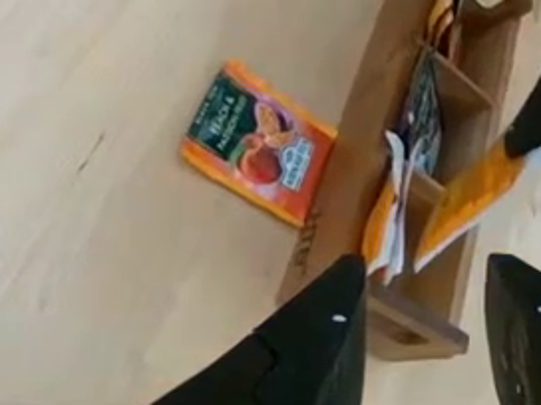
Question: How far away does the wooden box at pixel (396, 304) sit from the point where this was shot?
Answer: 28.3cm

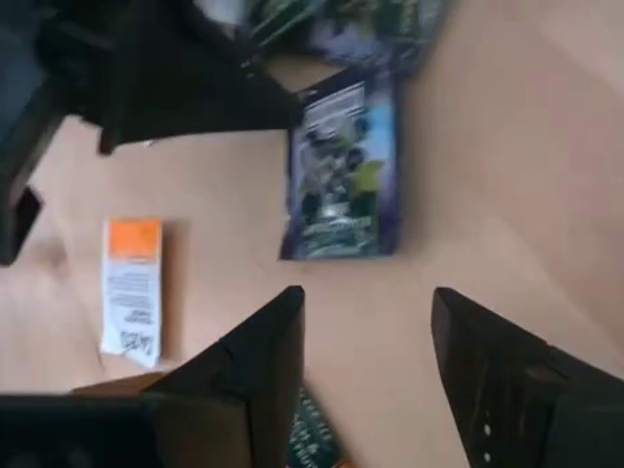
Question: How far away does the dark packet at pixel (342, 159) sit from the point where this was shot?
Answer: 17.1cm

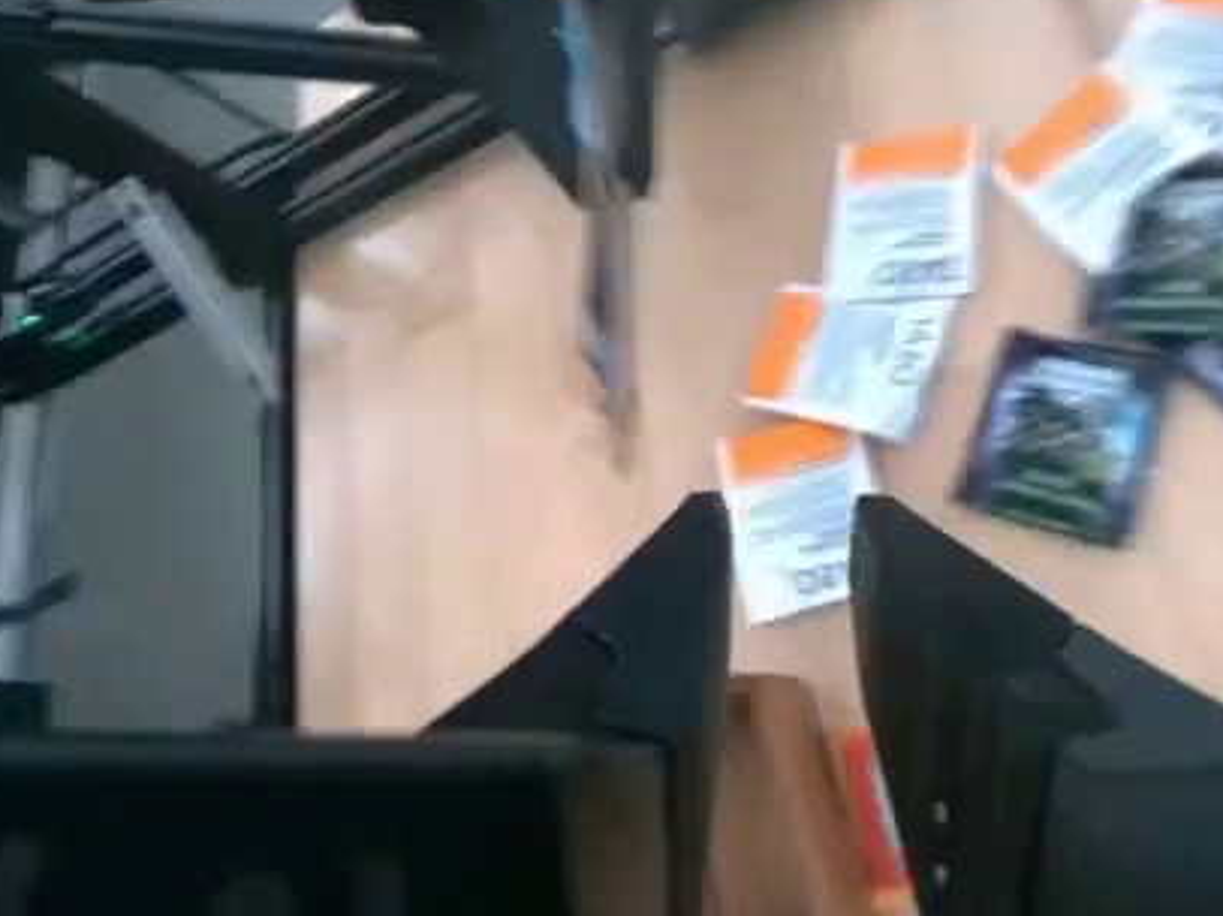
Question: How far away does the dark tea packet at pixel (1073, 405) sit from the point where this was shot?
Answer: 37.4cm

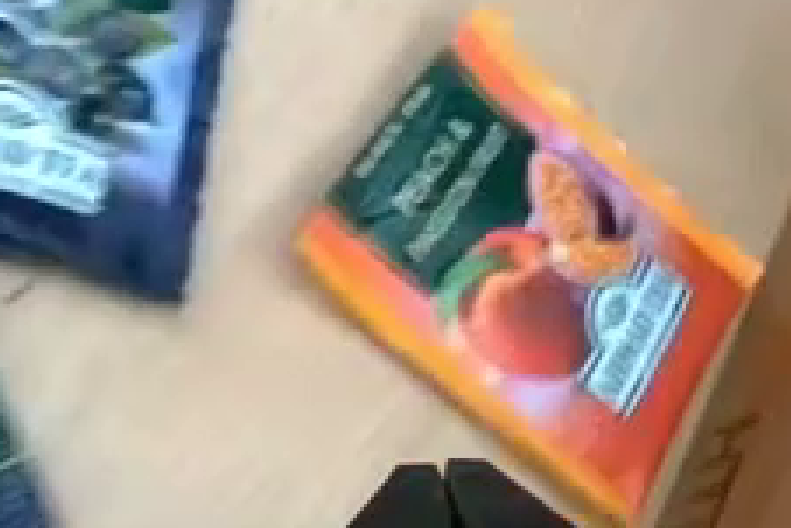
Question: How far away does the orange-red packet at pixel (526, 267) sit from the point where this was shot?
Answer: 20.1cm

